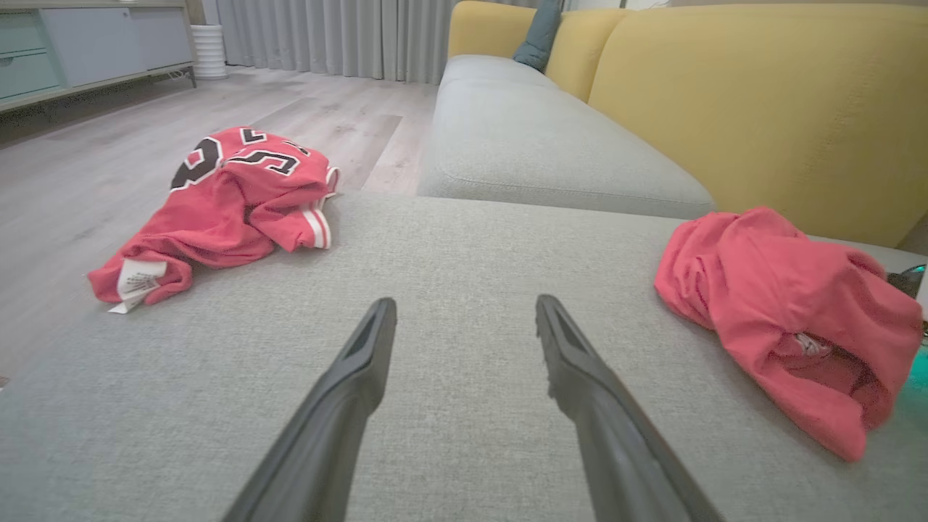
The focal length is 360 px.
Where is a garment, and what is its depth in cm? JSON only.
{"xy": [783, 304], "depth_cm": 20.9}
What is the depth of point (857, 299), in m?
0.194
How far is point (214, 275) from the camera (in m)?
0.277
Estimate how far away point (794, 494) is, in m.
0.175
